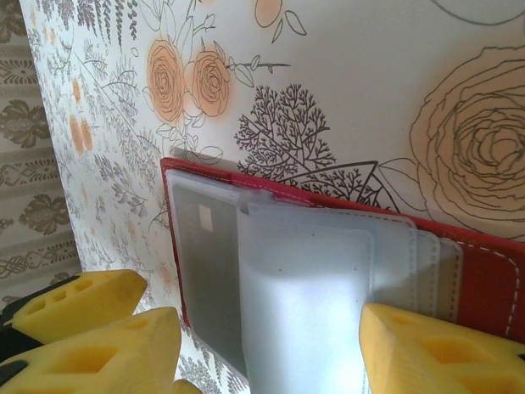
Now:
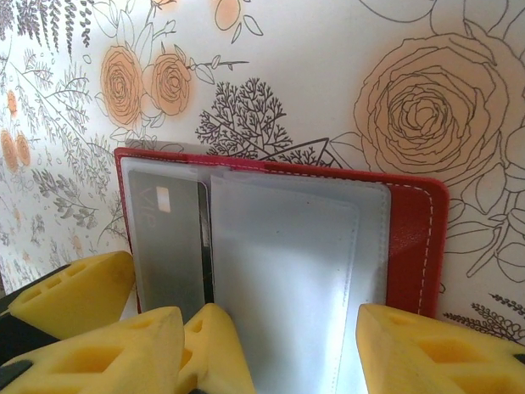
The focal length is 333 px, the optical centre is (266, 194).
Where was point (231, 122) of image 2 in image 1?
[271, 131]
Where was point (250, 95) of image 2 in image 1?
[291, 103]
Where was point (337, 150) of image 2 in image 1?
[387, 177]
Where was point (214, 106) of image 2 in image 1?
[253, 111]
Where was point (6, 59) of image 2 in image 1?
[70, 48]
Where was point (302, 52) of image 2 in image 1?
[350, 57]
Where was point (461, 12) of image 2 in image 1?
out of view
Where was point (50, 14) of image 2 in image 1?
[103, 4]
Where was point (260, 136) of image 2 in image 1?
[301, 149]
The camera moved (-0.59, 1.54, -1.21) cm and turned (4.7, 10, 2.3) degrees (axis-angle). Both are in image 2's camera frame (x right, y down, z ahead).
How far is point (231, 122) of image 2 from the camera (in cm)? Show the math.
Match in image 1: (271, 131)
Lens distortion: small
Corrected for the turn = (271, 131) rotated by (-4.7, -10, -2.3) degrees = (211, 159)
Shift in y = 159 - 122 = 37 px
Pixels from centre = 159 - 194 = -35 px
Depth = (focal length × move down - pixels from centre × move ahead) / shift = (333 × 1.54 - (-35) × (-1.21)) / 37 = (512.82 - 42.35) / 37 = 470.47 / 37 = 12.7 cm
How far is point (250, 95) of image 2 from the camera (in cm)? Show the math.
Match in image 1: (291, 103)
Lens distortion: small
Corrected for the turn = (291, 103) rotated by (-4.7, -10, -2.3) degrees = (230, 132)
Shift in y = 132 - 95 = 37 px
Pixels from centre = 132 - 194 = -62 px
Depth = (focal length × move down - pixels from centre × move ahead) / shift = (333 × 1.54 - (-62) × (-1.21)) / 37 = (512.82 - 75.02) / 37 = 437.8 / 37 = 11.8 cm
